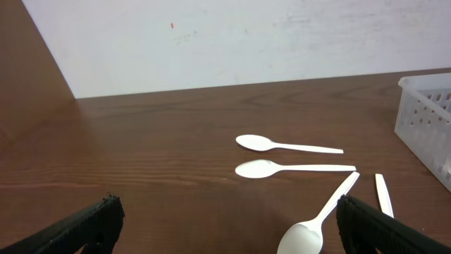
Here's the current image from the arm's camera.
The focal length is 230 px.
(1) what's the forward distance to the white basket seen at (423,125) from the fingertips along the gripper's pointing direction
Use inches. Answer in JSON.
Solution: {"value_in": 8}
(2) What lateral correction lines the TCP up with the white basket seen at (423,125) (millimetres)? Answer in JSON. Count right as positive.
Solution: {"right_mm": 259}
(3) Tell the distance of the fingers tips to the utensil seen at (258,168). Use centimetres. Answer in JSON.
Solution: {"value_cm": 25}
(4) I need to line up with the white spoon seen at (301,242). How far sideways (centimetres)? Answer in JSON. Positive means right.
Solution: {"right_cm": 8}
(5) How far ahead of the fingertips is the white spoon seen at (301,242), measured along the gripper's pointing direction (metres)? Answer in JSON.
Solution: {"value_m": 0.09}
